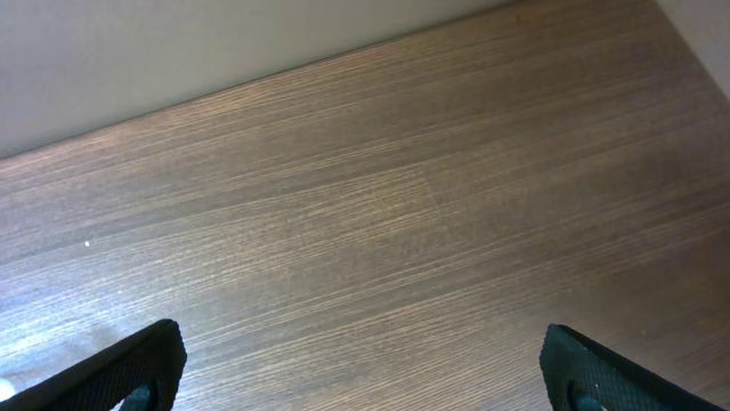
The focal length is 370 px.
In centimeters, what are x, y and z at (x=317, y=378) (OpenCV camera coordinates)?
(-3.4, 13.6, 28.7)

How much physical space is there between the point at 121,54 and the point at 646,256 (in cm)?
47.1

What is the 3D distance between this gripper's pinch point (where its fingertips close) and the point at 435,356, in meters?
0.22

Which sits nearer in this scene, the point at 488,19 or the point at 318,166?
the point at 318,166

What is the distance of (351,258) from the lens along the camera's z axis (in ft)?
1.03

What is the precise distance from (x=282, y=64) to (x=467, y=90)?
0.606ft

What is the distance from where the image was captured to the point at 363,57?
0.38 metres

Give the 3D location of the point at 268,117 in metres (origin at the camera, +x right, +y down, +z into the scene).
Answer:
(-0.089, -0.083, 0.354)

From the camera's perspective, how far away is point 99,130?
0.35 metres

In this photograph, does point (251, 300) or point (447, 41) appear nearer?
point (251, 300)

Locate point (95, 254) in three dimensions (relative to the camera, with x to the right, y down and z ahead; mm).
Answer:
(-227, 43, 312)

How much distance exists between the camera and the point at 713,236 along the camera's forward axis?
0.33 metres

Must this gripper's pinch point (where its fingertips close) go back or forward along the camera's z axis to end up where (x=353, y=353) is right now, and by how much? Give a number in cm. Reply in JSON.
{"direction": "forward", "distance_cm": 19.8}

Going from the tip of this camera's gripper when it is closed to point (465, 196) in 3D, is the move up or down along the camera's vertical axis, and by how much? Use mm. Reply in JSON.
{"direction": "up", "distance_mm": 41}

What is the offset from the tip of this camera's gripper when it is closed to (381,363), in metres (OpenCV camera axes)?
(0.016, 0.091, 0.197)

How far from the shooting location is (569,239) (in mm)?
323

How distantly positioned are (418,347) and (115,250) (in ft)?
0.88

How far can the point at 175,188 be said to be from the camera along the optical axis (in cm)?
33.1

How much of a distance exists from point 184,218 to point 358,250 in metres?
0.15

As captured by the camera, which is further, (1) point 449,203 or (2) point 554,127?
(2) point 554,127

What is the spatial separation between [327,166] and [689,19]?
409 millimetres

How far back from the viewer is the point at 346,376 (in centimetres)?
28.8

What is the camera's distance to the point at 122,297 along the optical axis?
303mm

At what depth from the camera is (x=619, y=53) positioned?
0.38m

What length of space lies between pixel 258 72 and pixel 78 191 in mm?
196
